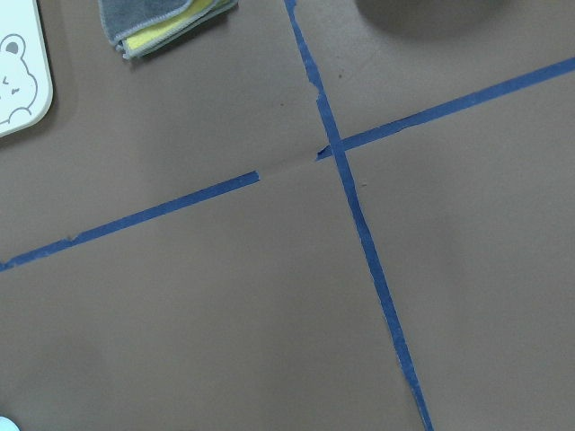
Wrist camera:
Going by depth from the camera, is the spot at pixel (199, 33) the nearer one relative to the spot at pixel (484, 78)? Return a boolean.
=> false
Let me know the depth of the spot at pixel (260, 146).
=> That's 36.4 centimeters.
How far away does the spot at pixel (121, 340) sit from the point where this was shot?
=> Looks like 38.2 centimeters.
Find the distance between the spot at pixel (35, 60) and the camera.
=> It's 41.2 centimeters away.
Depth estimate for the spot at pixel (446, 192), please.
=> Depth: 33.1 centimeters.
